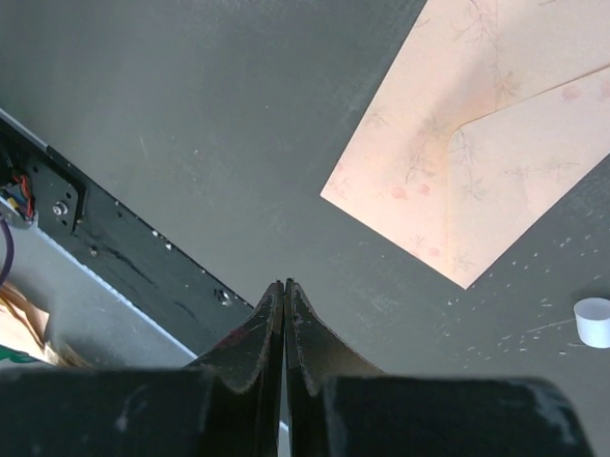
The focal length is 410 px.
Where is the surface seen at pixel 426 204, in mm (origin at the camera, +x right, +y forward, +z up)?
(73, 244, 14)

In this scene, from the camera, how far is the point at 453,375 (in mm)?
309

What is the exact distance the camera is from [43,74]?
1.047 ft

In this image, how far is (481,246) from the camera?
0.803 feet

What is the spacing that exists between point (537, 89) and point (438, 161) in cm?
5.7

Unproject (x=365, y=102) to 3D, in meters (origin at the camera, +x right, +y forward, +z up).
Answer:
(0.034, 0.230, 0.071)

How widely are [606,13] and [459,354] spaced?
220mm

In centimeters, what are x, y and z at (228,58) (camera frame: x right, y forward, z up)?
(-4.7, 25.0, 10.5)

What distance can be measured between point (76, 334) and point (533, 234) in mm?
537

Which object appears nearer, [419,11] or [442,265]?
[419,11]

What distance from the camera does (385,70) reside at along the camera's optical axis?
21.8cm

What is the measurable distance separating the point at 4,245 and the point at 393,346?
1.551ft

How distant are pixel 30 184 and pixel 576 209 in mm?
444

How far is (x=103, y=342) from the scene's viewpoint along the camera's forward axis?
503 millimetres

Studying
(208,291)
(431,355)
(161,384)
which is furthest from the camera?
(208,291)

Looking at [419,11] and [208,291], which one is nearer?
[419,11]

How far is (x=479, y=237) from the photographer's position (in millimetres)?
243

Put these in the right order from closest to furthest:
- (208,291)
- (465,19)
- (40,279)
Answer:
1. (465,19)
2. (208,291)
3. (40,279)

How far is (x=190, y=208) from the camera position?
1.082 ft

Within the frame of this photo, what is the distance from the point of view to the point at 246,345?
91 millimetres

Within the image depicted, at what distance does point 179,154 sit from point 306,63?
0.126 metres

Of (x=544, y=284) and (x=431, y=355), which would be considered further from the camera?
(x=431, y=355)

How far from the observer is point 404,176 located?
241mm
